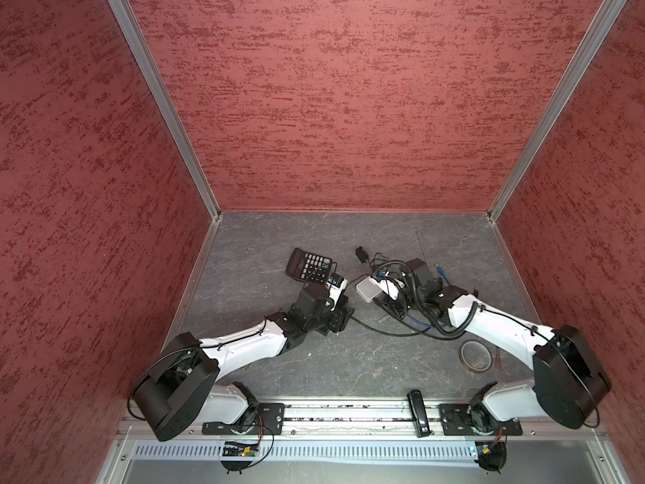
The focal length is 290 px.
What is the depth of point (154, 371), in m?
0.45
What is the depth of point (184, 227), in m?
1.05
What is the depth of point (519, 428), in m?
0.75
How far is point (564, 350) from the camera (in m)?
0.48
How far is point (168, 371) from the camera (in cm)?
46.8
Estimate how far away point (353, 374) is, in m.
0.83
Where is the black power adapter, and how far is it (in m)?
(360, 253), 1.062 m
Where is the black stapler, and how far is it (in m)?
(419, 419), 0.722 m
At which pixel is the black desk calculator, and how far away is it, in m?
(303, 265), 1.037 m
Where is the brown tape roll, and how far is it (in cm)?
(476, 356), 86.2 cm
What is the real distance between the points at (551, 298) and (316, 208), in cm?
91.9
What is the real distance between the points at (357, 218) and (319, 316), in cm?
59.2
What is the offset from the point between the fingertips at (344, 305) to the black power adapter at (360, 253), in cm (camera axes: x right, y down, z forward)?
6.0, -14.7, 19.3
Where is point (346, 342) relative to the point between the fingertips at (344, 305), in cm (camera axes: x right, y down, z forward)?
0.6, 11.7, 2.2
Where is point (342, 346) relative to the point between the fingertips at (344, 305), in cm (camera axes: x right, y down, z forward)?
-0.7, 12.4, 1.0
